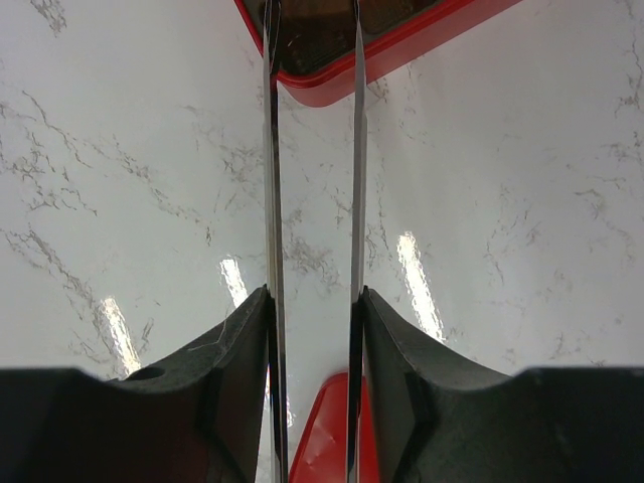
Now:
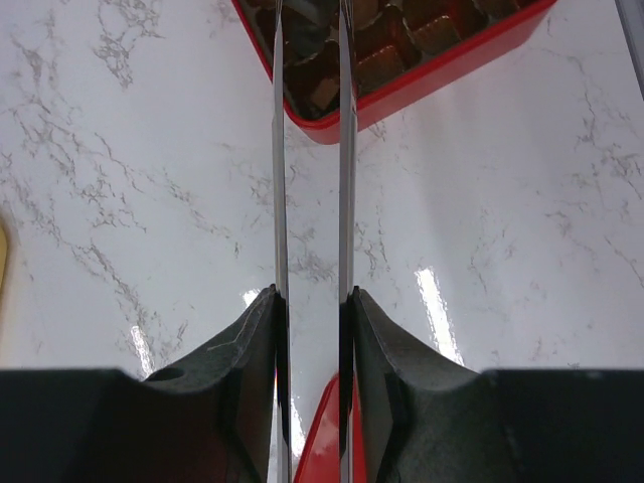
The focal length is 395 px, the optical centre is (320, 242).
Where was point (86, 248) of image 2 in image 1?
[23, 235]
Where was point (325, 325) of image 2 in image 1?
[316, 323]
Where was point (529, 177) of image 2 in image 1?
[559, 148]
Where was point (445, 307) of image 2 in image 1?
[455, 301]
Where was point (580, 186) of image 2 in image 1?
[618, 159]
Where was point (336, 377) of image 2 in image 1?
[329, 380]
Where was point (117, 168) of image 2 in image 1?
[55, 136]
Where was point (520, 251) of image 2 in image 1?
[544, 235]
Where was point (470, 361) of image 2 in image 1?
[483, 360]
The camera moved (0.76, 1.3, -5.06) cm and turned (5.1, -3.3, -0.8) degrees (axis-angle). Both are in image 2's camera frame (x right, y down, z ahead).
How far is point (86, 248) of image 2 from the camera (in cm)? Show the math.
Same point in image 1: (23, 235)
Lens distortion: small
With the camera's turn undone = (23, 235) rotated by (-5.1, 3.3, 0.8) degrees = (57, 266)
Disparity in x = 57 - 86 = -29 px
Pixels from centre = 57 - 320 = -263 px
Depth = (focal length * move right - pixels from centre * move ahead) / disparity = (395 * 0.76 - (-263) * (-5.06)) / (-29) = (300.2 - 1330.78) / (-29) = -1030.58 / (-29) = 35.5 cm
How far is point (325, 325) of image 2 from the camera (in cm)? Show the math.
Same point in image 1: (316, 323)
Lens distortion: small
With the camera's turn undone = (316, 323) rotated by (-5.1, 3.3, 0.8) degrees = (338, 361)
Disparity in y = 361 - 325 = 36 px
Pixels from centre = 361 - 242 = 119 px
Depth = (focal length * move down - pixels from centre * move ahead) / disparity = (395 * 1.3 - 119 * (-5.06)) / 36 = (513.5 - (-602.14)) / 36 = 1115.64 / 36 = 31.0 cm
